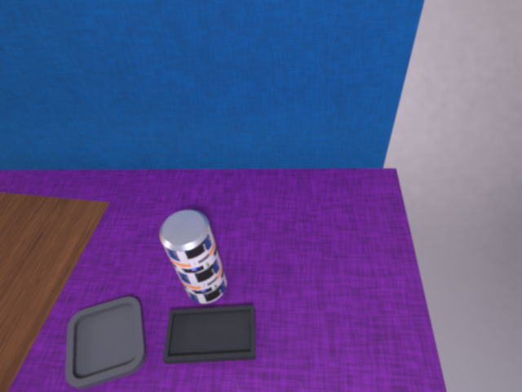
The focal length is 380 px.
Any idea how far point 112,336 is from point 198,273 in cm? 15
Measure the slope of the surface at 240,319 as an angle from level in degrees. 0
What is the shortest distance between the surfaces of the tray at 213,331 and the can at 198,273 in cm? 1
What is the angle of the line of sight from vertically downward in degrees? 40
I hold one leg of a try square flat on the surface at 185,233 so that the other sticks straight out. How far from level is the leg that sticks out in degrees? 90
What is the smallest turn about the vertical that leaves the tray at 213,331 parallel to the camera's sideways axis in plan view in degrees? 2
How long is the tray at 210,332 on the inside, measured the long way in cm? 10
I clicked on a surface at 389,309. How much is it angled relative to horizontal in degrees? 0
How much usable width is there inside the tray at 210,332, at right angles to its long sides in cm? 5
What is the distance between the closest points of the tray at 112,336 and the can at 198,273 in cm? 6
